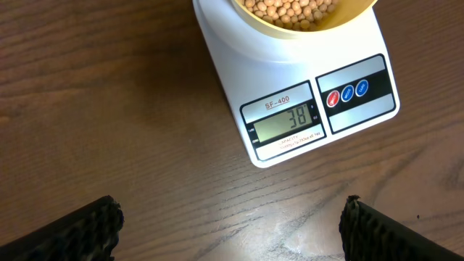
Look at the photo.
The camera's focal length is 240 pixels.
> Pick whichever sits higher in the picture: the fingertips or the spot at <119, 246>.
In the picture, the fingertips appear higher than the spot at <119, 246>.
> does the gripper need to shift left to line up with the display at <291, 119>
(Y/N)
N
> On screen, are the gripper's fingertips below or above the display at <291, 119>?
The gripper's fingertips appear below the display at <291, 119> in the image.
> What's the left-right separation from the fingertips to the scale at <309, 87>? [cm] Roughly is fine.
Close to 7 cm right.
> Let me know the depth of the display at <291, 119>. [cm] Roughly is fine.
The depth is 21 cm.
